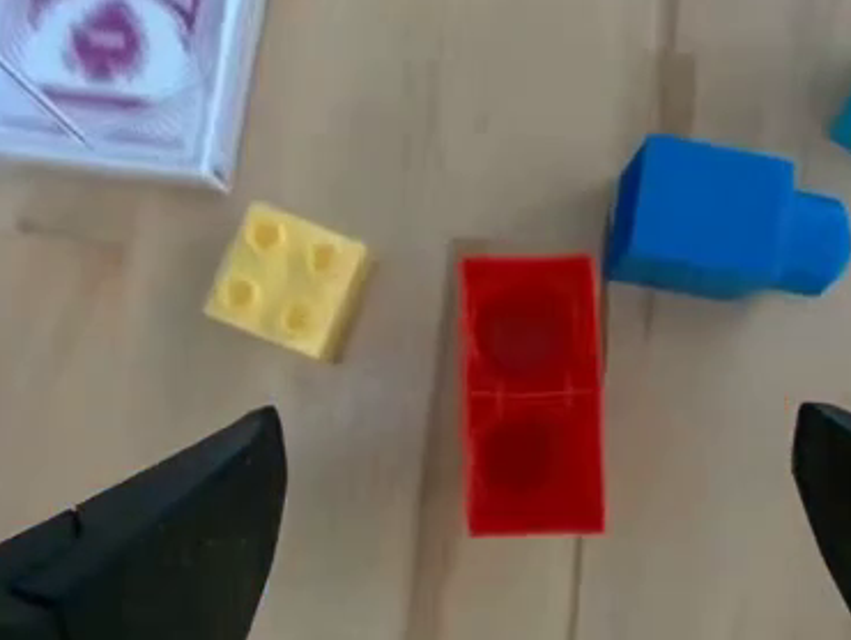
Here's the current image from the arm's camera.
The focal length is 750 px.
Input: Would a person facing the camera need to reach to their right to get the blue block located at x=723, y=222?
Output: No.
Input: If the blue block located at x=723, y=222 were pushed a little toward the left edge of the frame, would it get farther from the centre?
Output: No.
